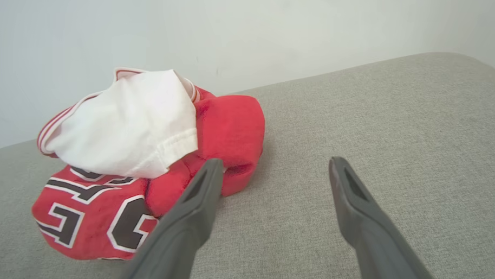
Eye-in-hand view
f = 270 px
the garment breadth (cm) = 12.0
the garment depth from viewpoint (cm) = 20.3
